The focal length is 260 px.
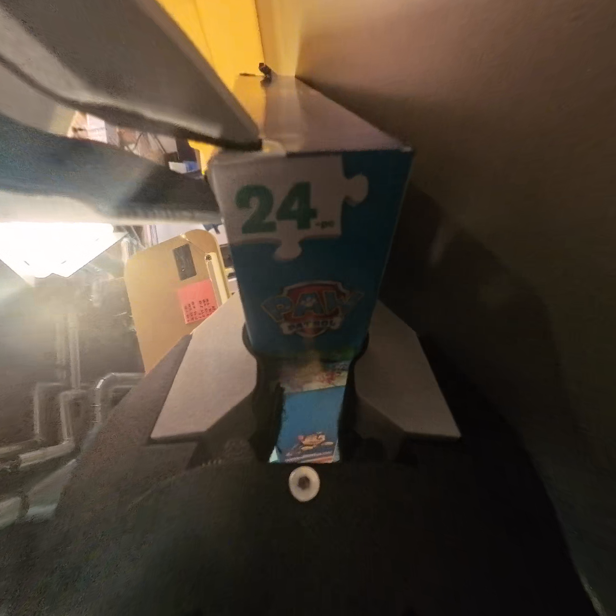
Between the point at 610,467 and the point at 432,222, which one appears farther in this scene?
the point at 432,222

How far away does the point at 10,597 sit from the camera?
184.0 centimetres

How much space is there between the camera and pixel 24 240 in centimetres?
65.6

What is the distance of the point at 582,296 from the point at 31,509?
3.131 meters

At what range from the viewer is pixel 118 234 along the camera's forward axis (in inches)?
32.88

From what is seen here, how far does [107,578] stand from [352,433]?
6.1 centimetres

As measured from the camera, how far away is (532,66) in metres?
0.043

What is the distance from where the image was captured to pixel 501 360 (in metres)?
0.065

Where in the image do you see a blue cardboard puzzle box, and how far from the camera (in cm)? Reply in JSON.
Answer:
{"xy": [310, 260], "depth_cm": 6.1}

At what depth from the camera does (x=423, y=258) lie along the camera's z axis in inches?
3.43

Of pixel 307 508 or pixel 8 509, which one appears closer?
pixel 307 508

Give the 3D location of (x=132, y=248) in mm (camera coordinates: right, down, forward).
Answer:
(-2340, -796, 3455)

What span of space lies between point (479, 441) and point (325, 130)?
0.263 feet

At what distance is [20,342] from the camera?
234.4cm

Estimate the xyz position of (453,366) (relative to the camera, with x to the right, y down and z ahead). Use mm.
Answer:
(46, 18, 82)

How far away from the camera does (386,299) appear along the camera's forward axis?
5.02 inches

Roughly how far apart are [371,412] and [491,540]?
0.031 metres
